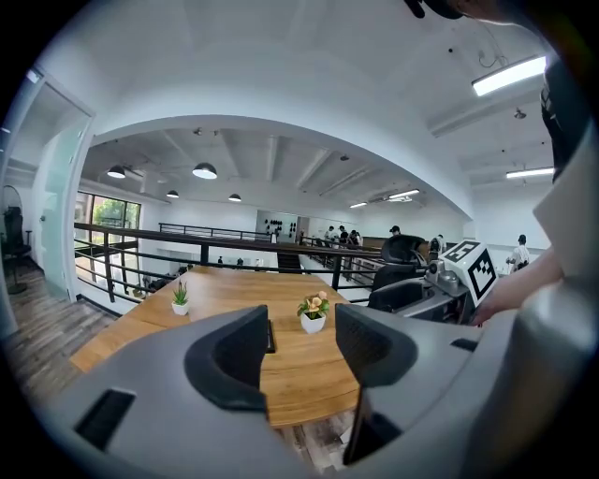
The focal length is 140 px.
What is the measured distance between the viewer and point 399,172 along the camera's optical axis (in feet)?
5.53

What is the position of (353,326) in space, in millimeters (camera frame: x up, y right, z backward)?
(-51, 31, -70)

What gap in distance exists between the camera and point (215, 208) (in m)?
5.45

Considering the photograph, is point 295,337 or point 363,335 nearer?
point 363,335

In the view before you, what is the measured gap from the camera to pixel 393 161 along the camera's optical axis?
1501 millimetres

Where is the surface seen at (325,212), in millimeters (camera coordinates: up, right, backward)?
(1052, 1123, -6085)

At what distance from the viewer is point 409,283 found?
207mm

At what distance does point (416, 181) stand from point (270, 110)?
7.547 ft

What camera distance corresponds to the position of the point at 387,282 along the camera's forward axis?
2.049ft

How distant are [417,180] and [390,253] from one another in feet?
6.30

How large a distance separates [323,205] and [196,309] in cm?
602.7

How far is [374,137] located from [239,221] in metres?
5.62

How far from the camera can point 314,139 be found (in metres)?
1.36

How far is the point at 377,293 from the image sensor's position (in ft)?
0.72

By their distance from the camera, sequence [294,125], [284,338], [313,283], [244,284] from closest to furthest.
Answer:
[284,338] < [244,284] < [313,283] < [294,125]

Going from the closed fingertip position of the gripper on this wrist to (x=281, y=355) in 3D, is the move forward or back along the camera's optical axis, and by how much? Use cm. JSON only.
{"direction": "forward", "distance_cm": 22.0}

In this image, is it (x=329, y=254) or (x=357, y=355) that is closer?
(x=357, y=355)

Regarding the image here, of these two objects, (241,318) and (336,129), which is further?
(336,129)

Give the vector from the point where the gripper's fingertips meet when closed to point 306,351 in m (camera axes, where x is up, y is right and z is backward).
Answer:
(-0.292, 0.012, -0.244)

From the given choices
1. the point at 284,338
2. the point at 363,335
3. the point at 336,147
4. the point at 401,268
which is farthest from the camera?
the point at 336,147

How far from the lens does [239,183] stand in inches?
213.85

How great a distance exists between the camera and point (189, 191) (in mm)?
4883

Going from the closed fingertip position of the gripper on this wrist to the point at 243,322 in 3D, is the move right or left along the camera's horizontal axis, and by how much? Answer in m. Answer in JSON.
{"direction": "left", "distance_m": 0.038}

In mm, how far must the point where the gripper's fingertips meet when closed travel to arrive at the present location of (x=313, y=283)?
922

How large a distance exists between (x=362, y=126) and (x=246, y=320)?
2.06m

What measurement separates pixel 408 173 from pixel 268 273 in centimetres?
225.3

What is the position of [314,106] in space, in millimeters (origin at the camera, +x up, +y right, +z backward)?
(1430, 156, -1208)
